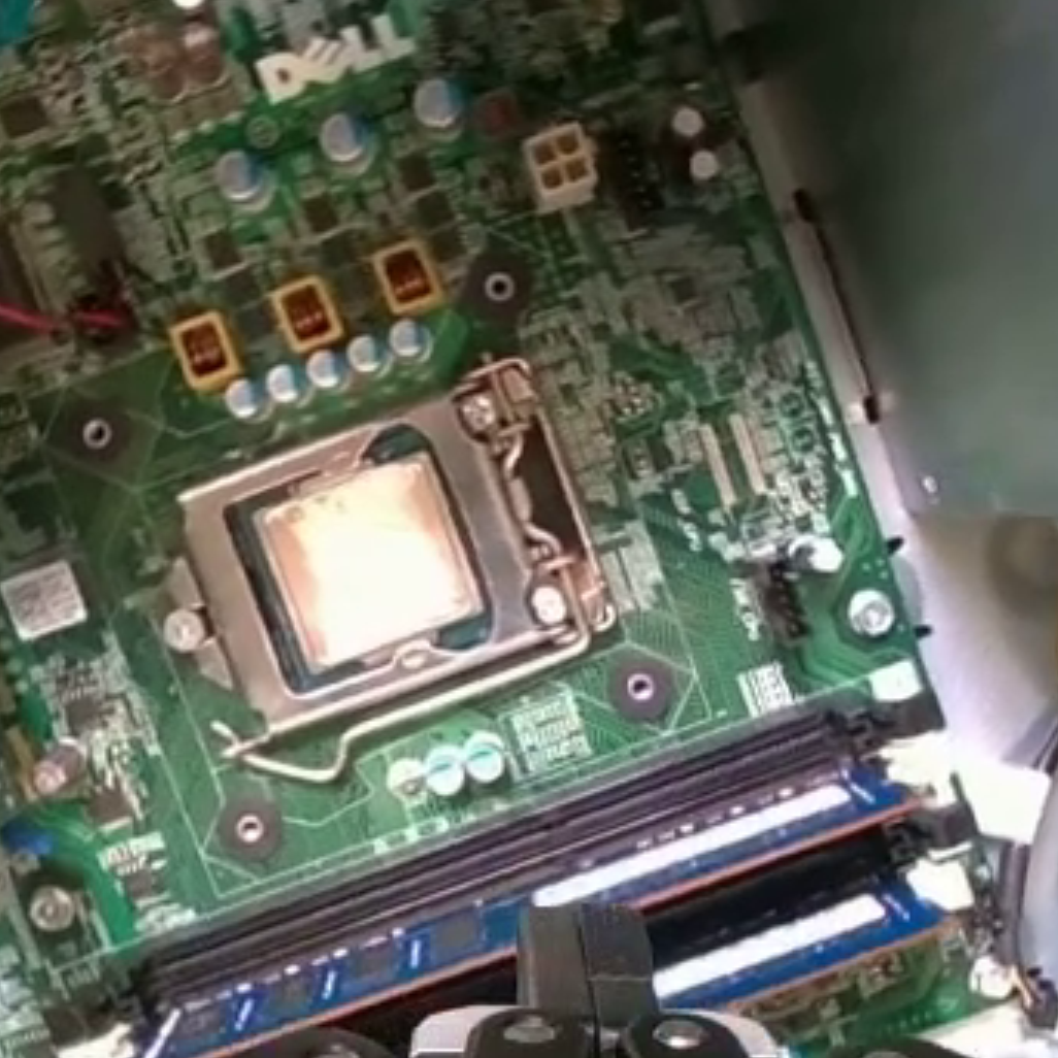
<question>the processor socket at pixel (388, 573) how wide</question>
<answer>around 5.1 cm</answer>
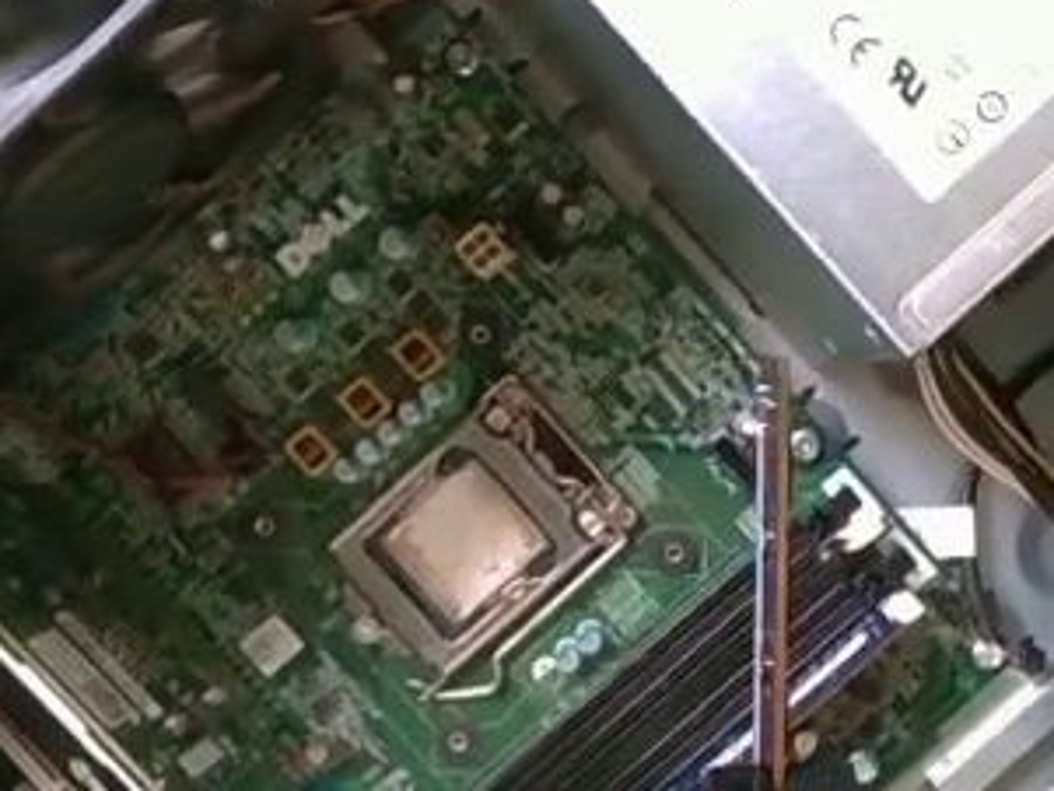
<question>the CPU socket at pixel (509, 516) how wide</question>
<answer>around 6.8 cm</answer>
